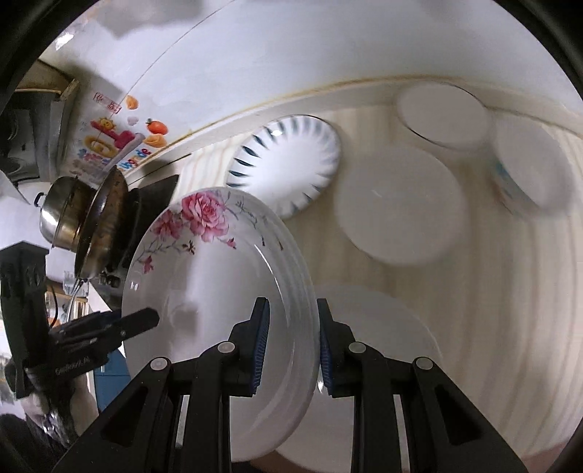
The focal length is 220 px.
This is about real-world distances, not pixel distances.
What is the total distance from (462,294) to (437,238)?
0.07 m

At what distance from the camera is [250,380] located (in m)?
0.07

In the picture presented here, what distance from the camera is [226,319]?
0.520 ft

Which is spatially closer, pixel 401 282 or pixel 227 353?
pixel 227 353

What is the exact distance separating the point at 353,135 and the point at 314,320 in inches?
10.80

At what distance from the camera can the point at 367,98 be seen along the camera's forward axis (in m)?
0.27

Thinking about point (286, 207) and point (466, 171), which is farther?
point (286, 207)

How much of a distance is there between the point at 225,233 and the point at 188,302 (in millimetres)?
71

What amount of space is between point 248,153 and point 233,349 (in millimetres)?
348

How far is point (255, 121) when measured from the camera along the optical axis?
37.3 centimetres

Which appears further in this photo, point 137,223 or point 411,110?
point 137,223

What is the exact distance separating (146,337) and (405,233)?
26.5 cm

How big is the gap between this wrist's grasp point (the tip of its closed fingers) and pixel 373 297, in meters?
0.12

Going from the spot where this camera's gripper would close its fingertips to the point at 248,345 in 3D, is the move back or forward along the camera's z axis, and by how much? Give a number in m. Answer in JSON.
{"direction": "back", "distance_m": 0.049}

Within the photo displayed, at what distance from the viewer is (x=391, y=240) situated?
0.18m

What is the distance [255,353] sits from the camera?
7.8cm

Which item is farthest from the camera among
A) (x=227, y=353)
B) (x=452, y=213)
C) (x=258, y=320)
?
(x=452, y=213)

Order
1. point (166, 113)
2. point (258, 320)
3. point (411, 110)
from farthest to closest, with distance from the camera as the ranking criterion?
point (166, 113) → point (411, 110) → point (258, 320)

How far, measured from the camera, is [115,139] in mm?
457

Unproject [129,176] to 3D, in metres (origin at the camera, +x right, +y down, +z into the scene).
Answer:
(-0.624, -0.275, 0.686)

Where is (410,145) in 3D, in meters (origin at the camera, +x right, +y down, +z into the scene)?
(0.150, -0.127, 0.232)

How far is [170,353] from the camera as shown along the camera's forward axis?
0.17m

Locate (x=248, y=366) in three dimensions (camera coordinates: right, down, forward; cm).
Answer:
(-1.5, 4.2, 7.1)

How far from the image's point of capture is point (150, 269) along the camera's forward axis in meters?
0.18

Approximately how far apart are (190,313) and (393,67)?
1.240 ft

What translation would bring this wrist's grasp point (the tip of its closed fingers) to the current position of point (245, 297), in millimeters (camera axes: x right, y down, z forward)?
(-32, -1, 25)

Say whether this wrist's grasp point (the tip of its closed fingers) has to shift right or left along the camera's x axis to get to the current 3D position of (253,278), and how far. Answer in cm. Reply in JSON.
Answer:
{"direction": "left", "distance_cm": 2.6}
